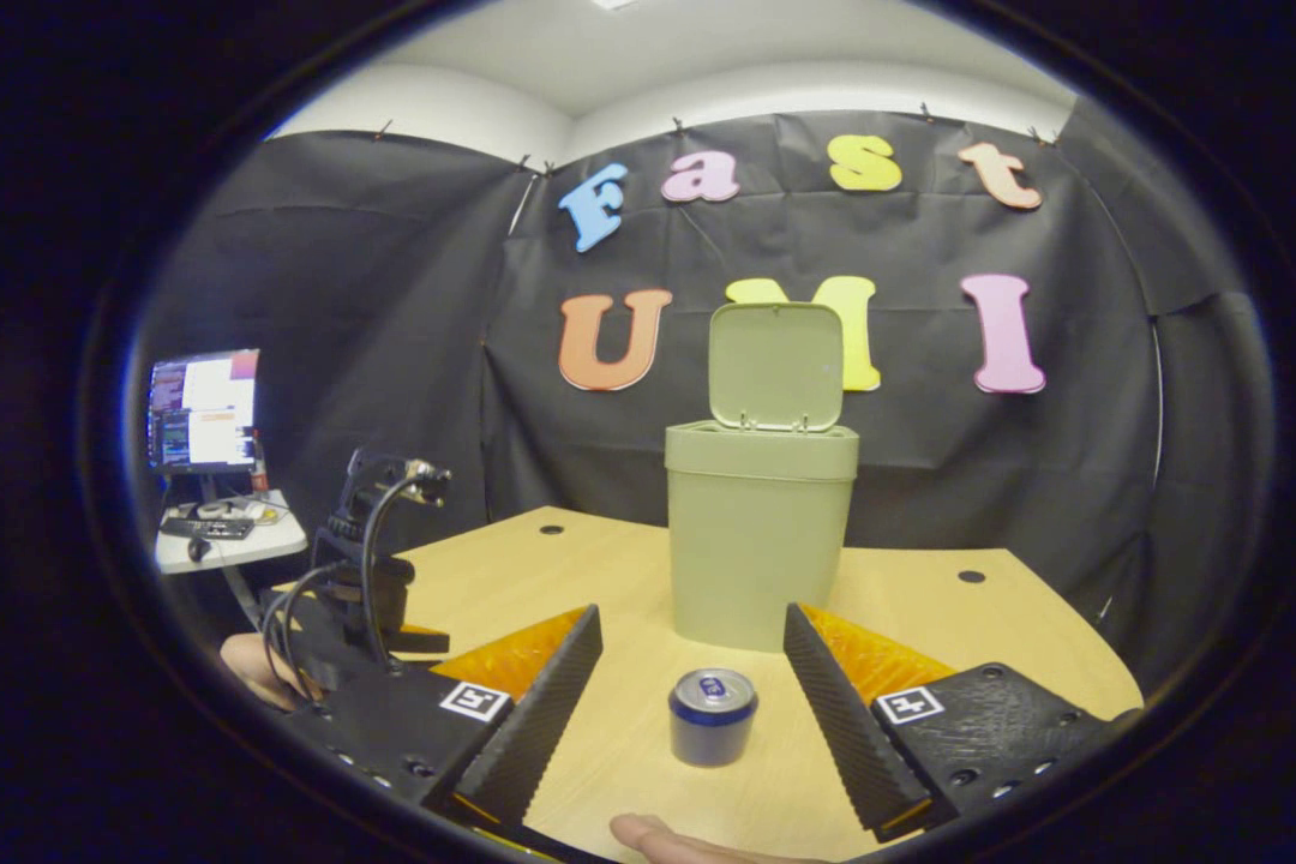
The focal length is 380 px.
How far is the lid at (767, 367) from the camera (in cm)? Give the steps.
Physical span ≈ 18.9 cm
Opposite edges: (709, 367), (841, 367)
Span in the image = 841 − 709 = 132 px
Depth = focal length × physical span / span in the image = 380 × 18.9 / 132 = 54.4 cm
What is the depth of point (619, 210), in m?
0.930
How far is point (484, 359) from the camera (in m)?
1.017
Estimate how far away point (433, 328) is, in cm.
82.4
